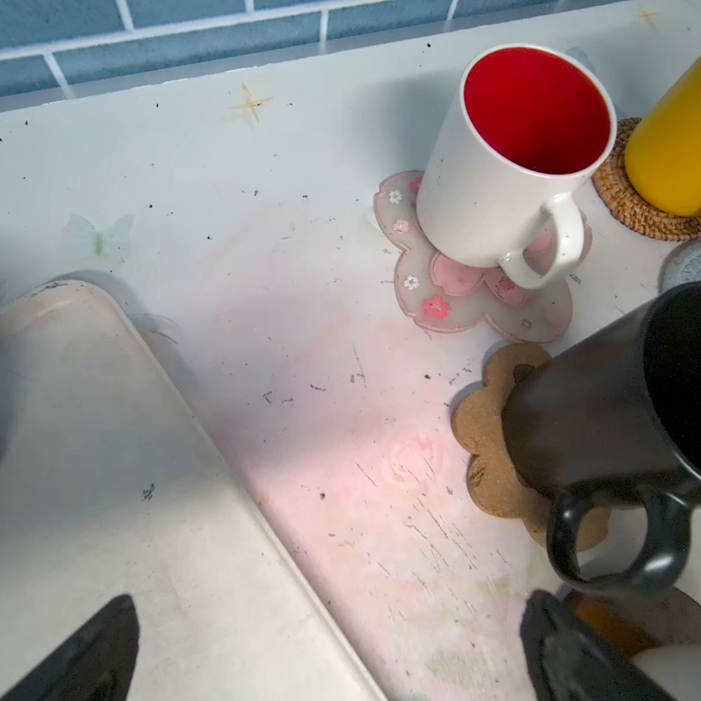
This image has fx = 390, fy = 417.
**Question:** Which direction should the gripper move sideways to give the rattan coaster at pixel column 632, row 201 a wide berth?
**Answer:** left

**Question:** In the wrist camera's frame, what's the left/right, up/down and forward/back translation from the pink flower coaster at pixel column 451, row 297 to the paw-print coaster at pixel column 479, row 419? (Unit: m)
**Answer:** right: 0.010, then down: 0.073, then back: 0.024

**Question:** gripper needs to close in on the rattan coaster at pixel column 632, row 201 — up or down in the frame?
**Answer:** up

